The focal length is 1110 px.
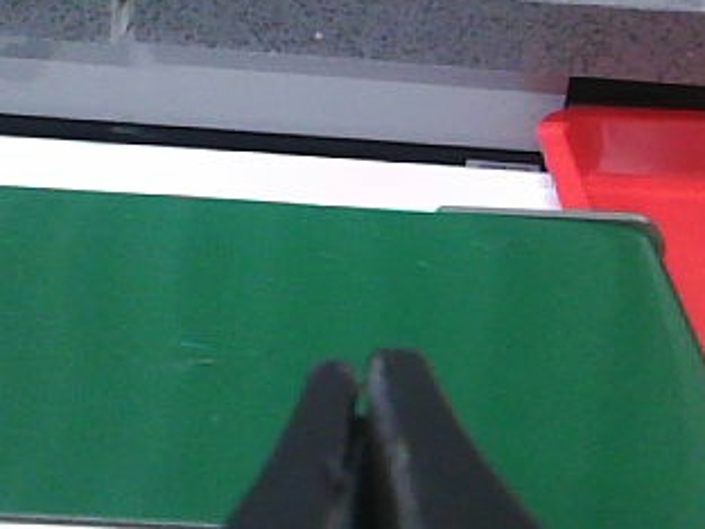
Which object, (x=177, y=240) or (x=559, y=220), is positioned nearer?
(x=177, y=240)

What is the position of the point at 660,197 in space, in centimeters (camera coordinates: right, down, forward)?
(15.2, -3.3, 55.0)

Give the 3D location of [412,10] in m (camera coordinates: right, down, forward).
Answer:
(0.028, -0.120, 0.517)

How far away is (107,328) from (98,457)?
5.2 cm

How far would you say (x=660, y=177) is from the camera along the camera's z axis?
56.1 cm

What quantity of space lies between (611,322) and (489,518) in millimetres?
260

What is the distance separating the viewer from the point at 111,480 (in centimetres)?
26.9

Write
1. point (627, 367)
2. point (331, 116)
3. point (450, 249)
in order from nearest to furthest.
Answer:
point (627, 367) < point (450, 249) < point (331, 116)

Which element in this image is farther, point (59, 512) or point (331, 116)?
point (331, 116)

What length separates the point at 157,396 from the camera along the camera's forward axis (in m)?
0.295

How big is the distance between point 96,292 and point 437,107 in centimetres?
27.2

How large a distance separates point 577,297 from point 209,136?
282 millimetres

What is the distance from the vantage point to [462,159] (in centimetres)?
57.6

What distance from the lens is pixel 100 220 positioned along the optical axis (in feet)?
1.198

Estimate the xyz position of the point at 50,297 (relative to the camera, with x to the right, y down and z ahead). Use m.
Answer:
(-0.088, 0.009, 0.328)

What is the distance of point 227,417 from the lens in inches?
11.40

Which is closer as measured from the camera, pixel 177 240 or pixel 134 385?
pixel 134 385

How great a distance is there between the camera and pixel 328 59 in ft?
1.782

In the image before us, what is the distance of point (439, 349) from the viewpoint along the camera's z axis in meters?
0.319

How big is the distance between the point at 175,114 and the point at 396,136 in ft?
0.377

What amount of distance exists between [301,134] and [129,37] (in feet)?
0.334

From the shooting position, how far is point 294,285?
0.341m

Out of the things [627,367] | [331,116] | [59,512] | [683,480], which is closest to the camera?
[59,512]
